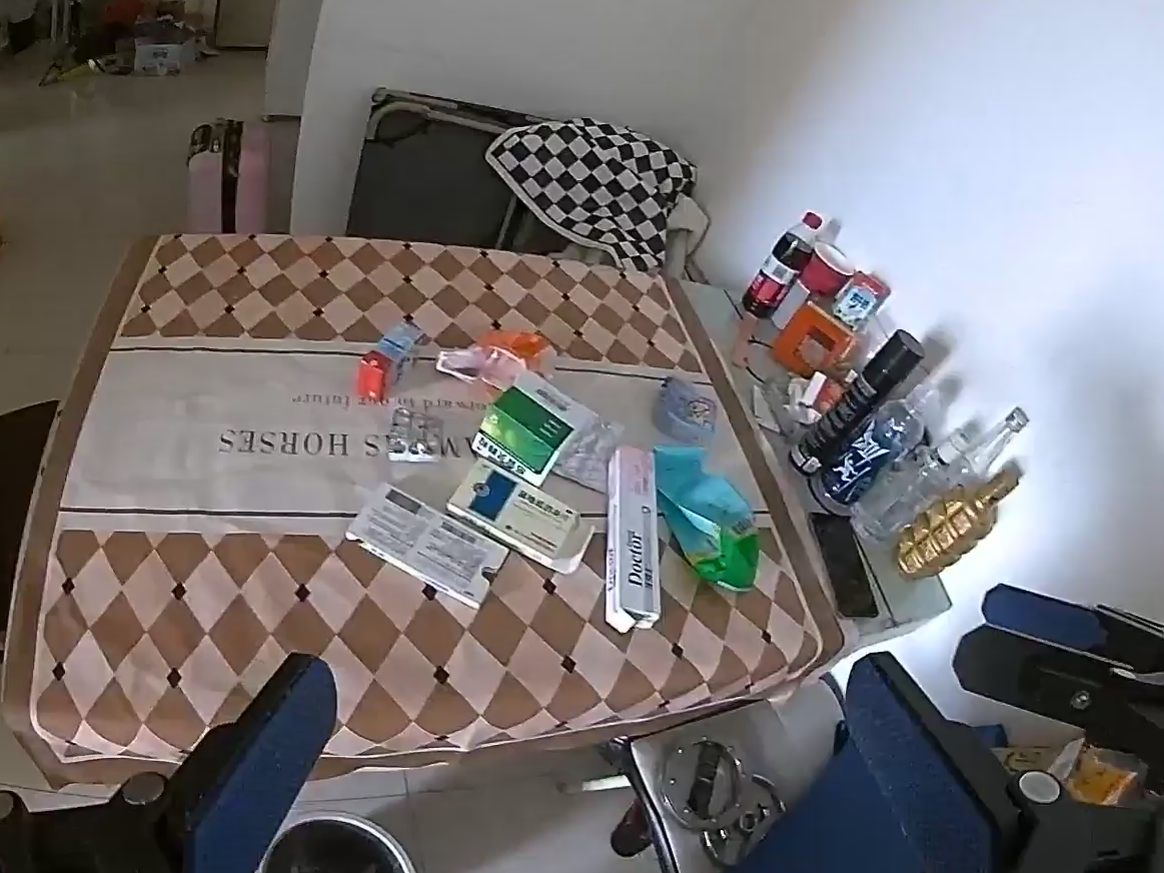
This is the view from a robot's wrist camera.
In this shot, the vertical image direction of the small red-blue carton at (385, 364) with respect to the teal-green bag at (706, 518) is up.
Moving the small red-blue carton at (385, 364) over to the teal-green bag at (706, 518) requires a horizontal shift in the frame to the right.
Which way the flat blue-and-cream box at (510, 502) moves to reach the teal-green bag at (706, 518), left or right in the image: right.
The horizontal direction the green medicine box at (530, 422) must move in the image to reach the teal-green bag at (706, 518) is right.
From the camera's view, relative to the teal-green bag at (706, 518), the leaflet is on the left.
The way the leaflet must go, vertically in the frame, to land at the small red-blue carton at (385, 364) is up.
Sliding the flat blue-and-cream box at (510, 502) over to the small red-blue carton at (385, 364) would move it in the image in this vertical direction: up.
